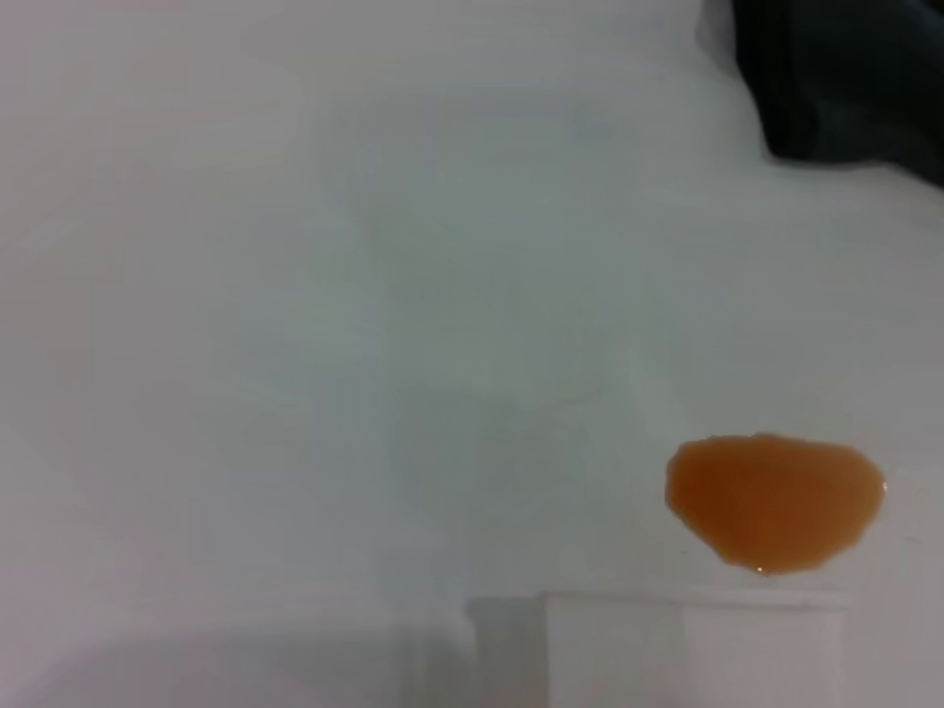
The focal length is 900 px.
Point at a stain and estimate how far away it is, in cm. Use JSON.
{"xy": [778, 505], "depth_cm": 24.4}
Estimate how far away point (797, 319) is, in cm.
27.3
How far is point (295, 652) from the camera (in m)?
0.22
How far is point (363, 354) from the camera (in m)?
0.26
